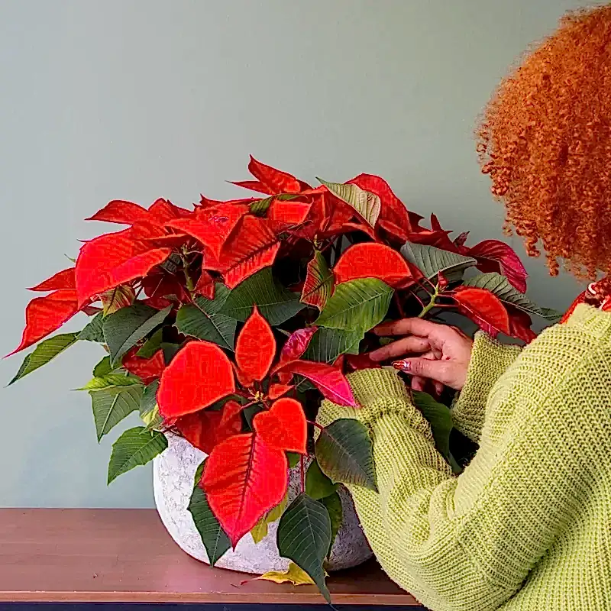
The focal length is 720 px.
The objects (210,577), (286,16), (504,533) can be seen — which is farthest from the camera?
(286,16)

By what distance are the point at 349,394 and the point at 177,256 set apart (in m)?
0.25

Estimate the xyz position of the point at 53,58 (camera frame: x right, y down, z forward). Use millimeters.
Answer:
(-361, -353, 1033)

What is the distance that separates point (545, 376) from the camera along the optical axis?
0.60 meters

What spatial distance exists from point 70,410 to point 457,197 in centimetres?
67

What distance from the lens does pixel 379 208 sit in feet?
2.58

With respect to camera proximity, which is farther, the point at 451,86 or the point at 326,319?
the point at 451,86

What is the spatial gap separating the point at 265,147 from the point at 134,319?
40cm

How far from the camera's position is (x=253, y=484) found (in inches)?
26.4

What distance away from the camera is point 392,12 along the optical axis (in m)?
1.04

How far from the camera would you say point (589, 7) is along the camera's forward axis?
1.04 metres

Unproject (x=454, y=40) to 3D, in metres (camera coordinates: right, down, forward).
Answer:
(0.22, -0.39, 1.05)

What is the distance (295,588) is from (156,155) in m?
0.62

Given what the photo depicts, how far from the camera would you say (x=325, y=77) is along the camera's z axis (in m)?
1.05

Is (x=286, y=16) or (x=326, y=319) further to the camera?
(x=286, y=16)

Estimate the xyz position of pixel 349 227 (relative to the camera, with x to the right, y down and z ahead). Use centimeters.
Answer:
(5, -8, 78)

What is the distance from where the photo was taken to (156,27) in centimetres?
103

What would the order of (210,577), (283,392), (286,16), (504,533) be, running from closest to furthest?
1. (504,533)
2. (283,392)
3. (210,577)
4. (286,16)

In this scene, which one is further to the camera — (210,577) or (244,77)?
(244,77)

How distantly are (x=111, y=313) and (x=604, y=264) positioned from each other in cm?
52

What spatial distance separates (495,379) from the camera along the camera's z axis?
0.78 metres

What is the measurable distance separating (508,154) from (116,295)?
0.42 m

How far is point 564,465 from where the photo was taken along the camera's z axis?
1.90 ft
